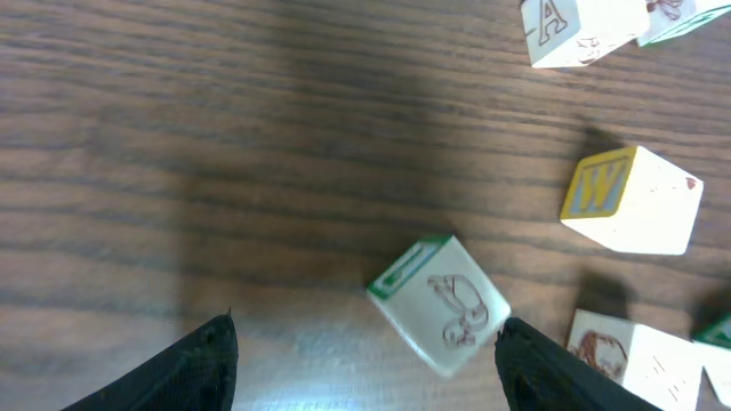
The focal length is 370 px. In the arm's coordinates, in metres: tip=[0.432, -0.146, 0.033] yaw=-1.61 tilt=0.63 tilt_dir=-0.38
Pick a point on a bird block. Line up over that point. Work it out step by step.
Bird block: pixel (633, 195)
Going straight down, the gripper lands at: (338, 313)
Gap right in the image ≈ 0.100 m
Gap up in the image ≈ 0.043 m
Image right, in the arm's axes = (cos(yaw), sin(yaw)) = (cos(-1.61), sin(-1.61)) = (-0.039, -0.999)
Image up, in the arm's axes = (-sin(yaw), cos(yaw)) = (0.999, -0.039)
Move = gap right * image right + gap up * image up = 0.100 * (-0.039, -0.999) + 0.043 * (0.999, -0.039) = (0.039, -0.102) m
Target = tip + move = (0.432, -0.146) + (0.039, -0.102) = (0.471, -0.248) m
Length of the move = sqrt(0.039^2 + (-0.102)^2) = 0.109 m
Lined up before the move (within 0.02 m)? 0.109 >= 0.02, so no
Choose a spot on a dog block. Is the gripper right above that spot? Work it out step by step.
Dog block: pixel (577, 29)
Going straight down, the gripper lands at: (338, 313)
Gap right in the image ≈ 0.083 m
Gap up in the image ≈ 0.105 m
Image right, in the arm's axes = (cos(yaw), sin(yaw)) = (cos(-1.61), sin(-1.61)) = (-0.039, -0.999)
Image up, in the arm's axes = (-sin(yaw), cos(yaw)) = (0.999, -0.039)
Move = gap right * image right + gap up * image up = 0.083 * (-0.039, -0.999) + 0.105 * (0.999, -0.039) = (0.102, -0.087) m
Target = tip + move = (0.432, -0.146) + (0.102, -0.087) = (0.534, -0.233) m
Length of the move = sqrt(0.102^2 + (-0.087)^2) = 0.134 m
Lined up (within 0.02 m)? 0.134 >= 0.02, so no
